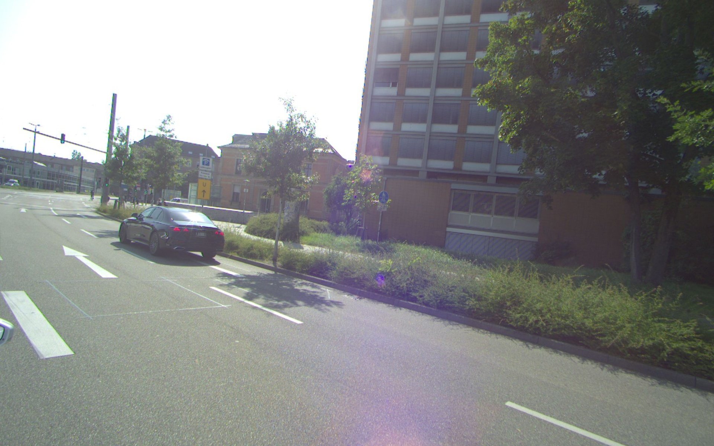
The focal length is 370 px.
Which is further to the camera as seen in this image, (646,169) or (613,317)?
(646,169)

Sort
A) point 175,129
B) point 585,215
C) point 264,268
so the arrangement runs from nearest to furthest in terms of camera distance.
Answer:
point 264,268 → point 175,129 → point 585,215

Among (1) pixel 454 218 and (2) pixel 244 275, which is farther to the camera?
(1) pixel 454 218

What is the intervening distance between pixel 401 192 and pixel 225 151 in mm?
42977

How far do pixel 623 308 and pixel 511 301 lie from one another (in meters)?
1.74

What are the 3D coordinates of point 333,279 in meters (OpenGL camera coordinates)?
(-0.69, -1.21, -9.98)

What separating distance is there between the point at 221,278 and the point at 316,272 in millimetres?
3020

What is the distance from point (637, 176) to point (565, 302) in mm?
6790

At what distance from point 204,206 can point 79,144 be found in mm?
16141

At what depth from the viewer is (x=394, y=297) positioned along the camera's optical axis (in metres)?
8.39

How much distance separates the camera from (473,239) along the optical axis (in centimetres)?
2503

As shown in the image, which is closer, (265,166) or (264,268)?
(264,268)

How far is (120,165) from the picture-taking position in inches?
1102

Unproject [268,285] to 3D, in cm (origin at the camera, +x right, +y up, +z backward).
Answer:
(-210, -118, -859)

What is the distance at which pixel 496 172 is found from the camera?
36062 millimetres

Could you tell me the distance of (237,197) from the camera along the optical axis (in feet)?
196

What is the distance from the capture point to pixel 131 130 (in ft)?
94.7

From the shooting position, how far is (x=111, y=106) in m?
34.8

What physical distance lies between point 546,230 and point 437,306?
1874 cm

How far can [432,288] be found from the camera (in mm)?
7684

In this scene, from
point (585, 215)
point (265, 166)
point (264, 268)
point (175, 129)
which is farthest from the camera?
point (585, 215)

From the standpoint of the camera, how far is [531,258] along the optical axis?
22.3 metres

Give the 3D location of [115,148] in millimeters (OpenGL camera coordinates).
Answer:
(-18836, 6306, -28487)
